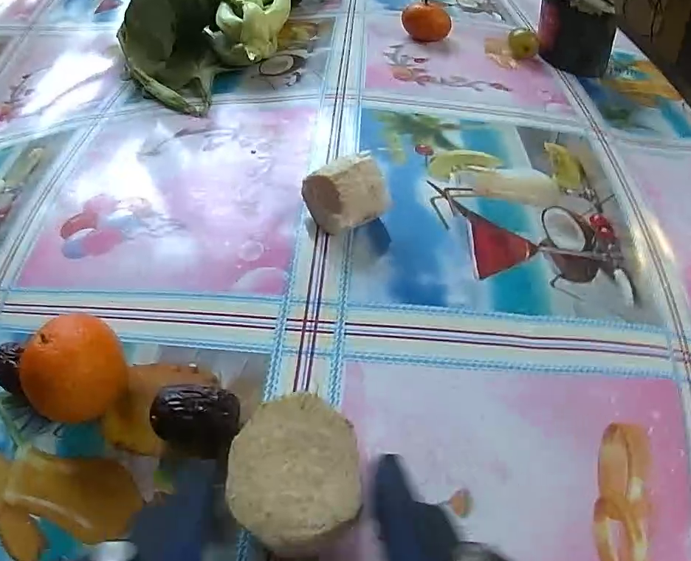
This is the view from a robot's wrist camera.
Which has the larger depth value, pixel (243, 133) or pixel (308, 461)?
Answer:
pixel (243, 133)
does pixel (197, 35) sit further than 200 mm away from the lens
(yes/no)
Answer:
yes
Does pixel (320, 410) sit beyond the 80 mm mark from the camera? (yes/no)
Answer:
yes
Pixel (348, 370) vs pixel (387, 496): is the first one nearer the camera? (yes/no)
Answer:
no
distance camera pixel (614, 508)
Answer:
approximately 110 mm
